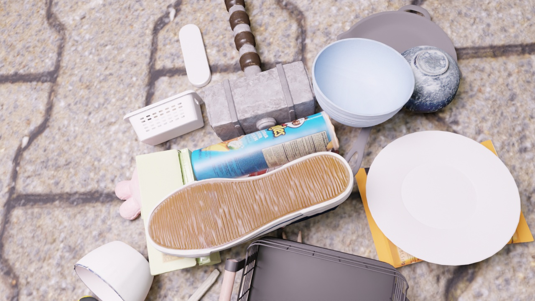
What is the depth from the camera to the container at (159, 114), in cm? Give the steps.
Opposite edges: (133, 129), (202, 102)
Physical size across the line of sight ≈ 12.9 cm
Size in pixels = √((202 − 133)² + (129 − 102)²) = 74 px
Focal length ≈ 380 px
Distance from the camera = focal length × physical size / size in pixels = 380 × 12.9 / 74 = 66.2 cm
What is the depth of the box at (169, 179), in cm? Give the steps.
Opposite edges: (164, 151), (185, 268)
Physical size across the line of sight ≈ 18.6 cm
Size in pixels = √((185 − 164)² + (268 − 151)²) = 119 px
Distance from the camera = focal length × physical size / size in pixels = 380 × 18.6 / 119 = 59.4 cm
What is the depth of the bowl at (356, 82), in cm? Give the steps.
Opposite edges: (312, 81), (415, 81)
Physical size across the line of sight ≈ 15.7 cm
Size in pixels = 415 − 312 = 103 px
Distance from the camera = focal length × physical size / size in pixels = 380 × 15.7 / 103 = 57.9 cm
